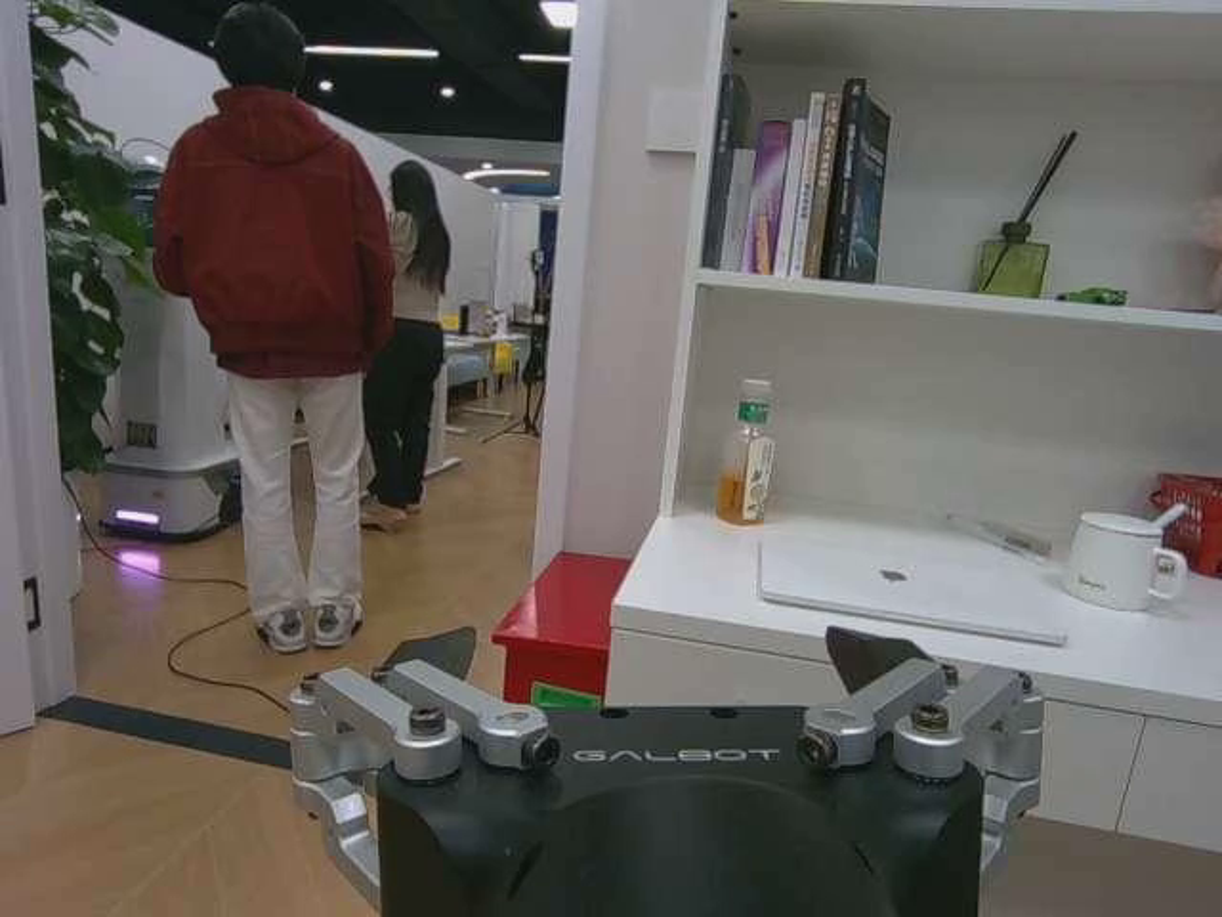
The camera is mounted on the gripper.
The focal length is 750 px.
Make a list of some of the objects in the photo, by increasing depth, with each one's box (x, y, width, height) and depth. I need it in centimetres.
white mug: [1064, 512, 124, 99], 85.9 cm
book: [789, 92, 38, 185], 93.9 cm
small green figurine: [1056, 287, 72, 19], 96.0 cm
book: [771, 118, 37, 159], 100.0 cm
book: [802, 96, 40, 183], 100.1 cm
book: [741, 120, 49, 155], 101.0 cm
book: [701, 75, 49, 192], 101.5 cm
book: [823, 78, 67, 205], 102.4 cm
red box: [493, 554, 137, 149], 103.6 cm
book: [716, 149, 40, 122], 105.8 cm
green reed diffuser: [976, 132, 101, 166], 110.9 cm
green potted plant: [29, 0, 120, 474], 204.5 cm
white robot: [101, 168, 140, 373], 277.2 cm

